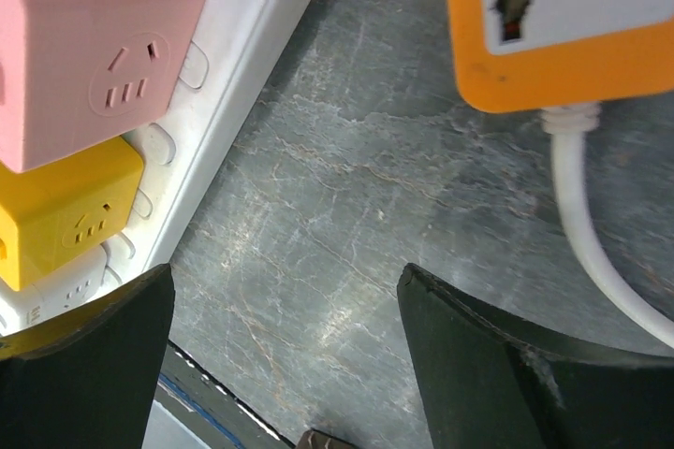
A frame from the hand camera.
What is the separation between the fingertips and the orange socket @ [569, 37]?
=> About 105 mm from the orange socket @ [569, 37].
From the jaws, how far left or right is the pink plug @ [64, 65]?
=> Something like 54 mm to the left.
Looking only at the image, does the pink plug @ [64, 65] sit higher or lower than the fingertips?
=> In the image, the pink plug @ [64, 65] appears higher than the fingertips.
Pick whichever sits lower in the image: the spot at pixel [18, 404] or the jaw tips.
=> In the image, the spot at pixel [18, 404] appears lower than the jaw tips.
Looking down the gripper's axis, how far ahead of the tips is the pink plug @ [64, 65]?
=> 11 mm forward.
